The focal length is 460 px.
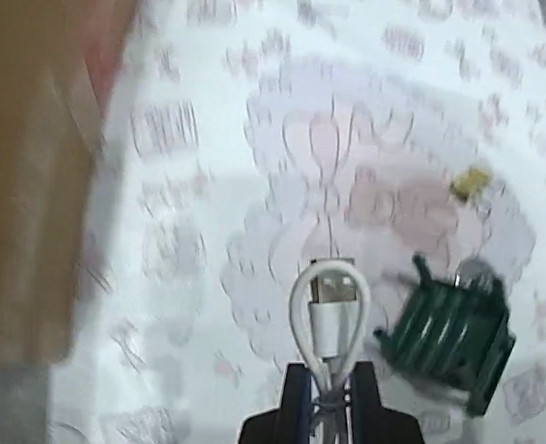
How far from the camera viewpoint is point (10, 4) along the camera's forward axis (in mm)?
111

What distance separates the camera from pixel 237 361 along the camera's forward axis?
0.260 meters

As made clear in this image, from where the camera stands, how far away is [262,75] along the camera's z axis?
1.031ft

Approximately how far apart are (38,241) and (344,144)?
8.26 inches

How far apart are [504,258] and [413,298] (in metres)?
0.105

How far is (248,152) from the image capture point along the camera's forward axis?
29.6 centimetres

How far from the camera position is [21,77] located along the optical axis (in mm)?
135

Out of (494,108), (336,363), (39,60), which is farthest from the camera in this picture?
(494,108)

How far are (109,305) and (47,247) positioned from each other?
72mm

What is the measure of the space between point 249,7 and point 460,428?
0.349 metres

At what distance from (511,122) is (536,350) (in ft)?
0.640

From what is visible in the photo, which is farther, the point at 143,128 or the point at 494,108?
the point at 494,108

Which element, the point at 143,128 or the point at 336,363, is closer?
the point at 336,363

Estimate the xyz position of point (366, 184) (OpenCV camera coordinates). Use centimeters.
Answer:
(6.4, -2.6, 30.6)

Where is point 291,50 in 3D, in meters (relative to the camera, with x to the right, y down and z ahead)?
(0.011, -0.128, 0.325)

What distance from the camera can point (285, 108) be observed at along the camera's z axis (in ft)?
1.016

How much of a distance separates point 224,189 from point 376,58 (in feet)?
0.537

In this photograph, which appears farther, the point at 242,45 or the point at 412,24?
the point at 412,24

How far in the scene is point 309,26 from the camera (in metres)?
0.334

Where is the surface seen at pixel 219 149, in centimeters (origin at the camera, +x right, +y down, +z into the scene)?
(-3.5, -4.7, 29.3)

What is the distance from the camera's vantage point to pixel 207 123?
0.973 feet

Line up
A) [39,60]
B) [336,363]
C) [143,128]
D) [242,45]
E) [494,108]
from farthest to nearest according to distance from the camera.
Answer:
[494,108], [242,45], [143,128], [39,60], [336,363]

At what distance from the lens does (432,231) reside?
0.306m
